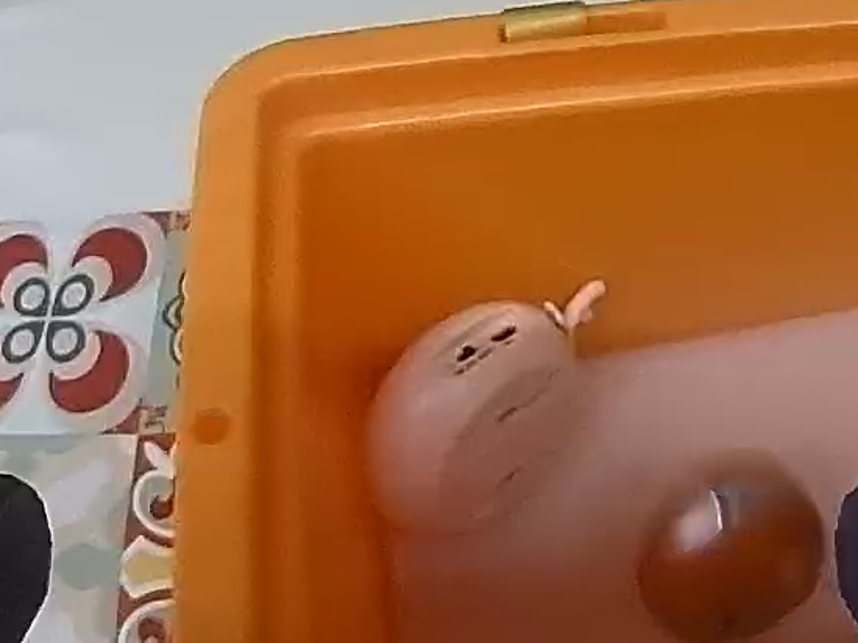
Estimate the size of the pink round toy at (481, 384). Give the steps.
True size: about 6.2 cm
Edges: (454, 529), (497, 302)
Apparent size = sqrt((497 - 454)^2 + (529 - 302)^2) = 231 px
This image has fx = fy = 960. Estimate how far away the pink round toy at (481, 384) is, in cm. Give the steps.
Distance = focal length * true size / apparent size = 960 * 6.2 / 231 = 25.8 cm
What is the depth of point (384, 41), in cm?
21.9
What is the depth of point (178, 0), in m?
0.466
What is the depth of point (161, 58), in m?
0.439
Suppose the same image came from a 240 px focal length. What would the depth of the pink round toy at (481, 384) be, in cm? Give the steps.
Distance = focal length * true size / apparent size = 240 * 6.2 / 231 = 6.4 cm
